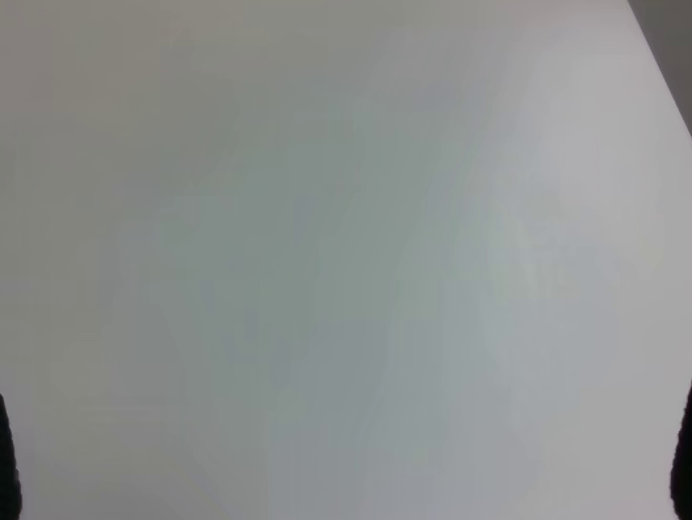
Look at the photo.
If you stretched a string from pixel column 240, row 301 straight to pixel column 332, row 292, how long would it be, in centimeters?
Around 4.4 centimeters.
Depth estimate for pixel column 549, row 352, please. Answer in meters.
It's 0.365 meters away.
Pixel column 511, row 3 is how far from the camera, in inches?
It's about 20.6 inches away.
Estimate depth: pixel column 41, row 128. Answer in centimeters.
44.0 centimeters, roughly.
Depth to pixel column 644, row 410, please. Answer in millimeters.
Around 349 millimeters.
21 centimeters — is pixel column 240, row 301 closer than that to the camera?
No
